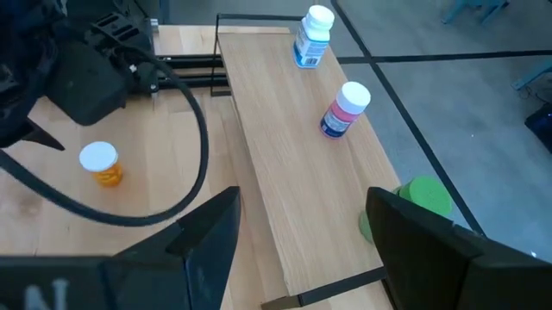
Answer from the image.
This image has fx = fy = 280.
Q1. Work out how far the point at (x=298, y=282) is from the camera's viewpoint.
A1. Estimated at 10.9 inches.

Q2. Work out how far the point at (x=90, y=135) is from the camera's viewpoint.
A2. Estimated at 18.3 inches.

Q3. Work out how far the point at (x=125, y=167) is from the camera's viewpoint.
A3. Estimated at 17.7 inches.

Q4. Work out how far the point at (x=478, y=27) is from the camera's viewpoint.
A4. Estimated at 103.7 inches.

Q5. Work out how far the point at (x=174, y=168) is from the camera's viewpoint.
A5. Estimated at 18.5 inches.

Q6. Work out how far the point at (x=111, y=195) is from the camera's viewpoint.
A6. Estimated at 16.7 inches.

